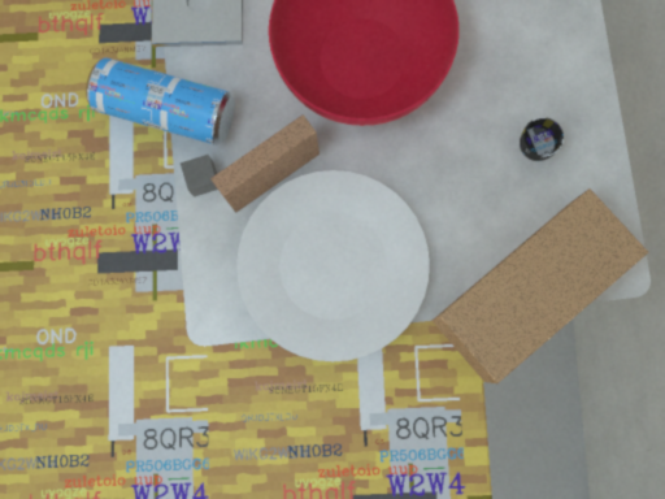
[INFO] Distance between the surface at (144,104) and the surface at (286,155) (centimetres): 14.7
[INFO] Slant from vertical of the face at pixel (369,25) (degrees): 88
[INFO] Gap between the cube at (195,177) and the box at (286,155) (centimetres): 0.9
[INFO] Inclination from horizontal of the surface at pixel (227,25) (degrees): 0
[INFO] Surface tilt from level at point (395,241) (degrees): 19
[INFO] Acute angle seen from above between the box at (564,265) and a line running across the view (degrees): 40
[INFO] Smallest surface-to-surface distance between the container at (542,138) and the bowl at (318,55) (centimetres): 9.2
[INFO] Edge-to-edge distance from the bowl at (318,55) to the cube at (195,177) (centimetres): 9.9
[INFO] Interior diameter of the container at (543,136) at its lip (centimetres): 3.7
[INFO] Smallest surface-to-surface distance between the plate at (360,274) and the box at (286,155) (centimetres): 0.7
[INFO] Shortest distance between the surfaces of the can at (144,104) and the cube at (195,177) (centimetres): 1.1
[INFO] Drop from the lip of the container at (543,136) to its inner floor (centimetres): 2.4
